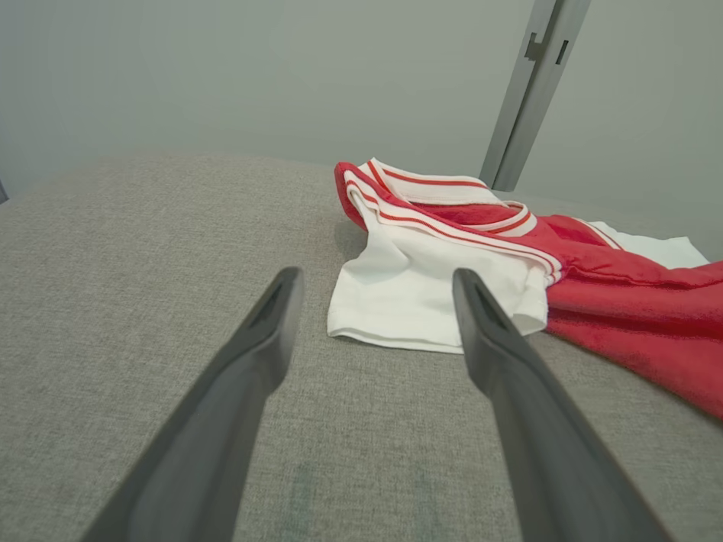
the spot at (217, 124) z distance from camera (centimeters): 66.3
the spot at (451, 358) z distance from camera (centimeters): 20.6
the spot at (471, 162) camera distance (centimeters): 67.7
